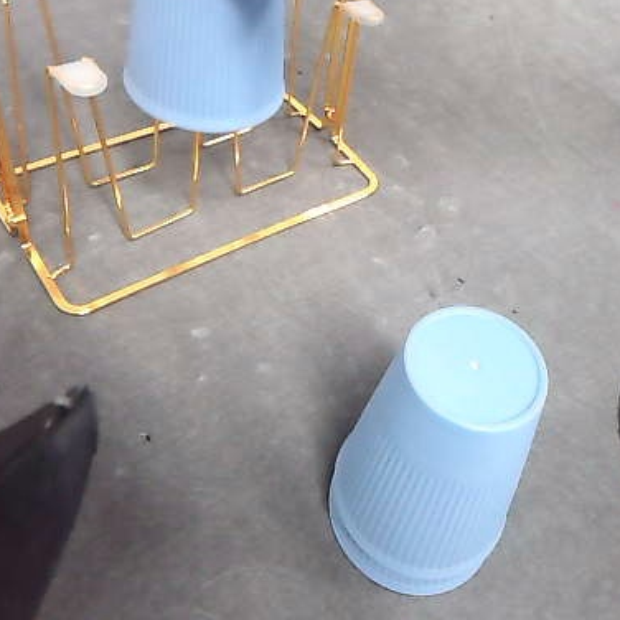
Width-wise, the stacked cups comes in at 7 cm.
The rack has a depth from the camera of 50 cm.
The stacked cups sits 28 cm from the camera.
